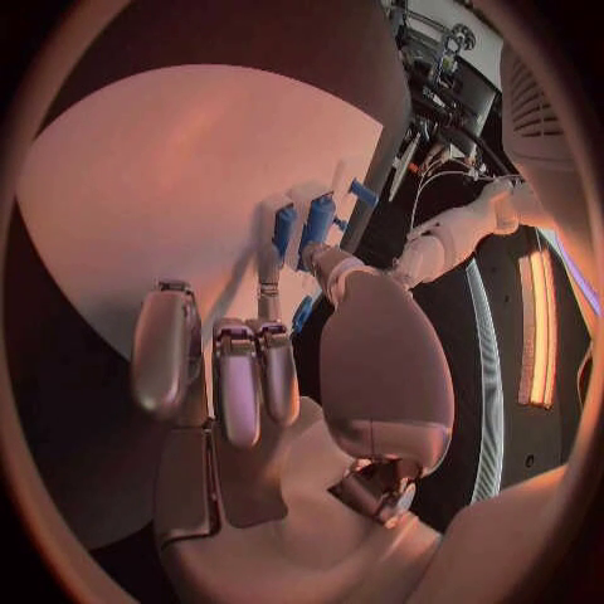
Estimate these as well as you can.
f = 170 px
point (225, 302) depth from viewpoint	132 millimeters.
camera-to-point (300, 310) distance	355 millimeters.
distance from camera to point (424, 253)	322 millimeters.
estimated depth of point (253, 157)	82 millimeters.
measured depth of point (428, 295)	1339 millimeters.
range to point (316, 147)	120 millimeters.
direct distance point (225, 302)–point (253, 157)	90 millimeters.
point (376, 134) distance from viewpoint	211 millimeters.
